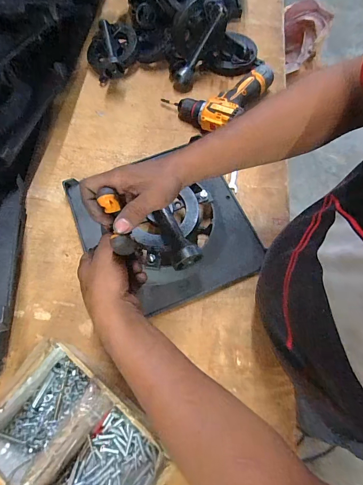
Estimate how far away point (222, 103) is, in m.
0.680
